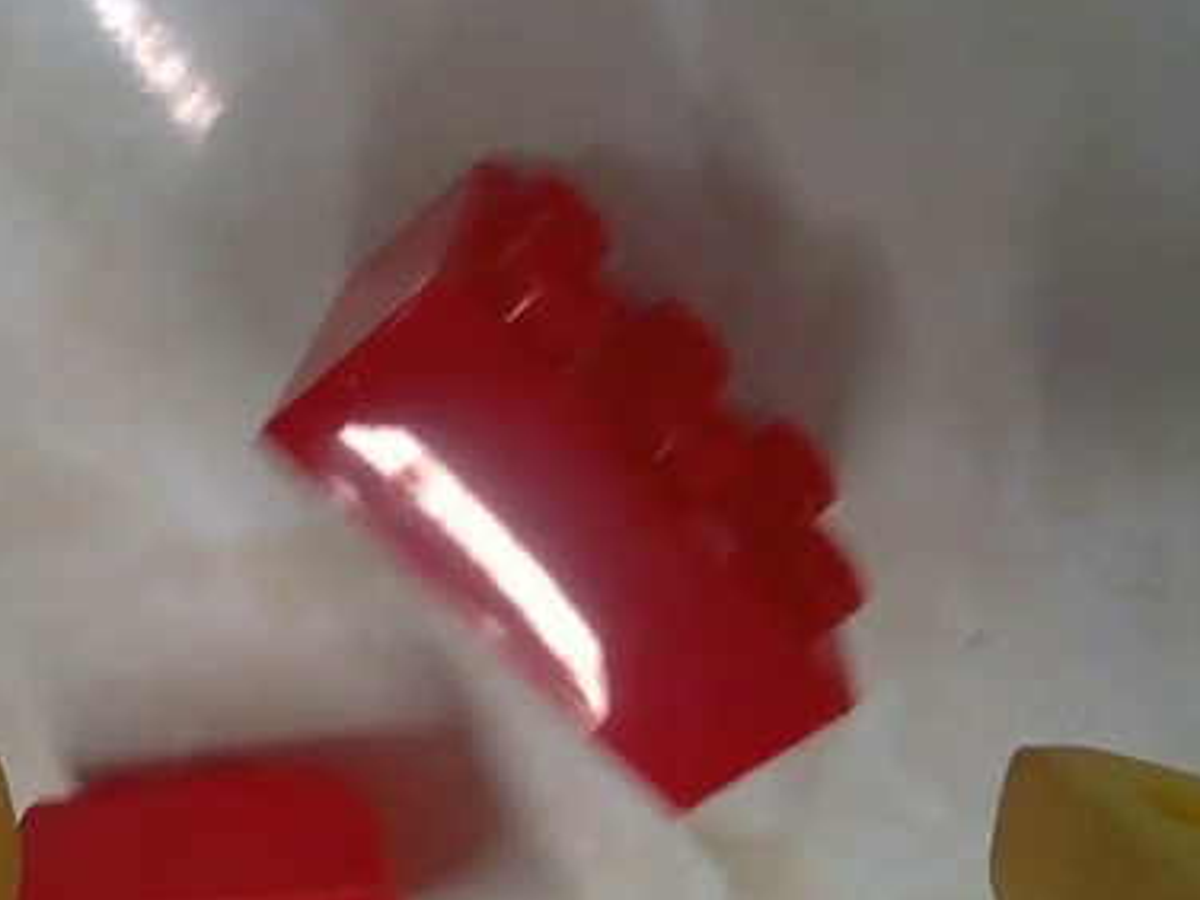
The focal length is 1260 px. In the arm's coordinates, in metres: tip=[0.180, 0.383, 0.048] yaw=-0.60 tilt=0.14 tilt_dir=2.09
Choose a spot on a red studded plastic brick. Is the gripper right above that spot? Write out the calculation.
Red studded plastic brick: at (521, 426)
Going straight down, the gripper lands at: (519, 729)
Gap right in the picture ≈ 0.000 m
Gap up in the picture ≈ 0.028 m
Picture right, in the arm's axes = (cos(yaw), sin(yaw)) = (cos(-0.60), sin(-0.60)) = (0.825, -0.565)
Picture up, in the arm's axes = (-sin(yaw), cos(yaw)) = (0.565, 0.825)
Move = gap right × picture right + gap up × picture up = 0.000 × (0.825, -0.565) + 0.028 × (0.565, 0.825) = (0.016, 0.023) m
Goal = tip + move = (0.180, 0.383) + (0.016, 0.023) = (0.196, 0.406) m
Distance to move = √(0.016² + 0.023²) = 0.028 m
Lined up (within 0.02 m)? 0.028 ≥ 0.02, so no
